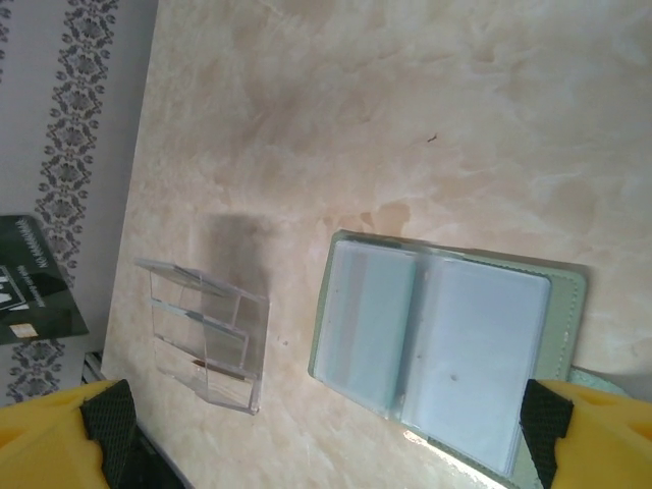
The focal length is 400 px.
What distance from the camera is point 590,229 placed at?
17.6 centimetres

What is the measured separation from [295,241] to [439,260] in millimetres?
130

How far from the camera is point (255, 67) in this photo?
393 mm

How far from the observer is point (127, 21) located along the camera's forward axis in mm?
680

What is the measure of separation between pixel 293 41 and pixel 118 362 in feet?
1.631

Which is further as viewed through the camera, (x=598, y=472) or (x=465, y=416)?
(x=465, y=416)

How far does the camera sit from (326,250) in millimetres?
294

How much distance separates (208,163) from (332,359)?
279mm

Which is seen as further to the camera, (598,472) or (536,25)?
(536,25)

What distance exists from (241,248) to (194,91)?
0.786 feet

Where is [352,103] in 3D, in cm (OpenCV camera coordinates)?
(1.9, -10.6, 29.1)

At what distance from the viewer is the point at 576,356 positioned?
6.83 inches

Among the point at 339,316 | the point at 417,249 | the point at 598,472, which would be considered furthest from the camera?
the point at 339,316

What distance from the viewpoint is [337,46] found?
0.309 meters

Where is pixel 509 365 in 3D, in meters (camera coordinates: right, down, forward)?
(0.087, 0.055, 0.189)

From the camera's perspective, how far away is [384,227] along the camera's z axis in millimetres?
258

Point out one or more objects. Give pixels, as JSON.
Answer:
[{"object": "clear plastic tray", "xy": [205, 330]}, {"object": "dark card", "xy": [36, 278]}]

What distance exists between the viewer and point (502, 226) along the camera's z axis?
0.204 metres
